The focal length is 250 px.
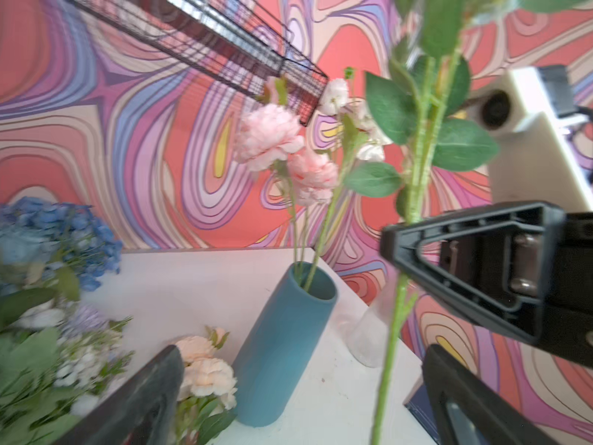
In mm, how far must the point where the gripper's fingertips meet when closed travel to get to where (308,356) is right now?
249

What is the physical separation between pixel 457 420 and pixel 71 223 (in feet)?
1.715

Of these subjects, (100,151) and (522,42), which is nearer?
(100,151)

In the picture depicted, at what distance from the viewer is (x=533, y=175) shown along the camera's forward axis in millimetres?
141

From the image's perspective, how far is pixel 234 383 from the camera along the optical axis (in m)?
0.325

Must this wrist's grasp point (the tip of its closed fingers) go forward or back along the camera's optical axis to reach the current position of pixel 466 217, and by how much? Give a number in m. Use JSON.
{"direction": "forward", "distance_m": 0.029}

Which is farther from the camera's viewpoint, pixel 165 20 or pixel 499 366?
pixel 499 366

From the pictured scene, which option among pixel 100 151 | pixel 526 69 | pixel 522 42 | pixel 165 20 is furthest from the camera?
pixel 522 42

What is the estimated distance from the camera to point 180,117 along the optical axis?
0.505 meters

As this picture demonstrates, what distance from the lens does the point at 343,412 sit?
1.396 feet

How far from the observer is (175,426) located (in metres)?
0.311

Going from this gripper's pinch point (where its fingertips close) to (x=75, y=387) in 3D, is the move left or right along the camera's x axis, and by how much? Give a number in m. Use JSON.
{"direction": "left", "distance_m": 0.225}

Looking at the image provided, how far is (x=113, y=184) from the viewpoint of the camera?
19.36 inches

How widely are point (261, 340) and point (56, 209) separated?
0.364 m

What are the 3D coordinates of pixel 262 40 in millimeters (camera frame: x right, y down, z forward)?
(-64, -327, 476)

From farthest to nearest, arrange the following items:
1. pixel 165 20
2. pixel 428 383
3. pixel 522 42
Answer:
pixel 522 42, pixel 165 20, pixel 428 383

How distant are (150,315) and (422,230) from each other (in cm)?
45.7

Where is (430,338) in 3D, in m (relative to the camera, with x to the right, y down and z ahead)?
(0.367, 0.293, 0.671)

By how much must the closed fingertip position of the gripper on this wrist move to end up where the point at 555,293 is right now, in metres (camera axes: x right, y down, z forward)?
(0.127, -0.016, 0.026)

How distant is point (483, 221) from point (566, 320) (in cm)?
5.2

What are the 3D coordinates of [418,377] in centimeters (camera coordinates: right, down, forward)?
(28.4, 33.6, 57.4)

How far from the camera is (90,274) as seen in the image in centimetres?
42.5

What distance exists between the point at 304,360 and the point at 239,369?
9.2 centimetres

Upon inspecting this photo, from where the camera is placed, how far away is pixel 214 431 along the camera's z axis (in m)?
0.273

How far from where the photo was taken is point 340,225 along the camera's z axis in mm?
913

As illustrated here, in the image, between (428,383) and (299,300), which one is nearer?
(428,383)

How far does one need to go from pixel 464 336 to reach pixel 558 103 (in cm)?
64.5
